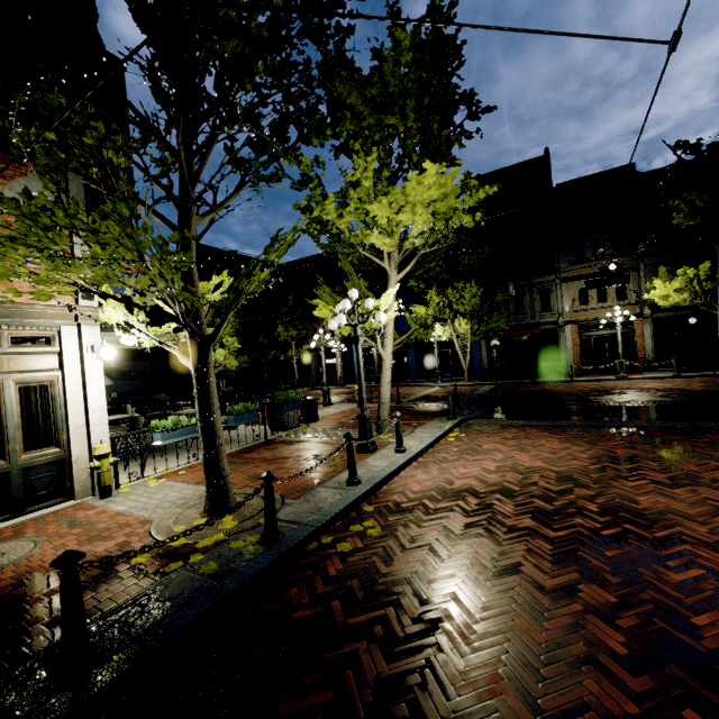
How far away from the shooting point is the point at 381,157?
821 centimetres

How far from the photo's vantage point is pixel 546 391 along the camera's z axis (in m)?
16.6

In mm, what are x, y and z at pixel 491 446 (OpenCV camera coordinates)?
(3006, 1983, 8188)

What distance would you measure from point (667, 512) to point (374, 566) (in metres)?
3.76

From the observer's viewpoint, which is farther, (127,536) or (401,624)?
(127,536)

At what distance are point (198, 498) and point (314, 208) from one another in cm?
614

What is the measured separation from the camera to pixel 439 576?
11.8 feet

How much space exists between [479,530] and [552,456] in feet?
11.5

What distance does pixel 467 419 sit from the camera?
36.9 feet

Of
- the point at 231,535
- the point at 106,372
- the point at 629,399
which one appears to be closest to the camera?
the point at 231,535

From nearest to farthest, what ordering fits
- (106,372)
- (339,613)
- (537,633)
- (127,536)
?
1. (537,633)
2. (339,613)
3. (127,536)
4. (106,372)

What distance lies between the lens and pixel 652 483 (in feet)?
17.7

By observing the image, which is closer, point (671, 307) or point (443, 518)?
point (443, 518)

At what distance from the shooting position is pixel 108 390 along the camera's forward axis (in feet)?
28.7

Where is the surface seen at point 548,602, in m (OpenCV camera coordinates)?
(1.64, 2.11, 3.12)

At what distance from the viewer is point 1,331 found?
5.87 m

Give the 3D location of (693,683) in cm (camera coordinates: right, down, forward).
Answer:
(213, 207, 229)

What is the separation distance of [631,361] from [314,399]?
2010 cm

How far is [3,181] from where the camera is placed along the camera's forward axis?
593cm

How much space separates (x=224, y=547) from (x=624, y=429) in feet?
29.9

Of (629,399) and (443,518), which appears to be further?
(629,399)

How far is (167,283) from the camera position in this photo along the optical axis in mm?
4000

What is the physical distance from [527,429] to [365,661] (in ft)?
26.6
